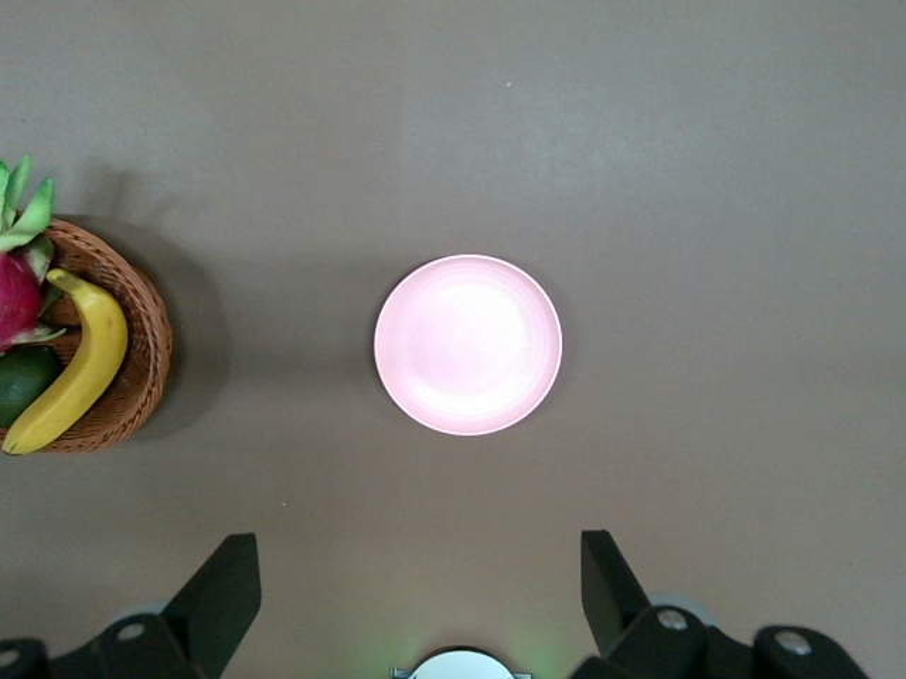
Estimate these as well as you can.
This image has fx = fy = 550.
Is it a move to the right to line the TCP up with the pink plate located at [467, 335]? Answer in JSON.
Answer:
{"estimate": true}
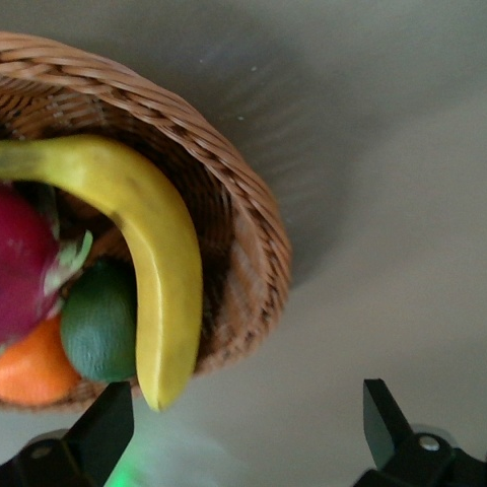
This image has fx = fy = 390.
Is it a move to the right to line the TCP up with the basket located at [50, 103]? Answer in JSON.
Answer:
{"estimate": false}
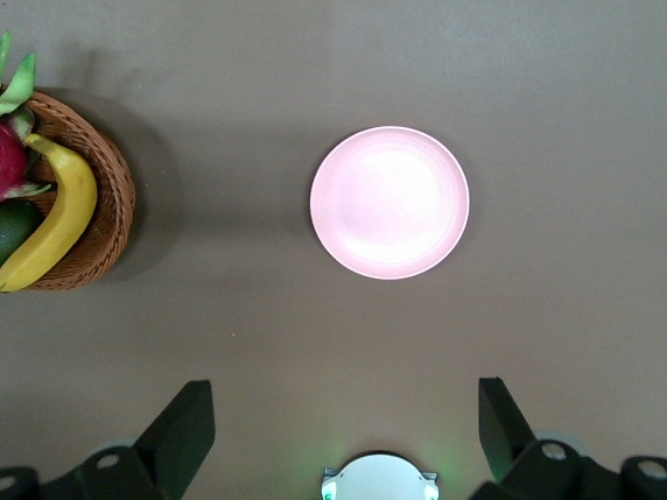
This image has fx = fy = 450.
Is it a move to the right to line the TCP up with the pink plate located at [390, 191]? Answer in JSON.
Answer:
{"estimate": true}
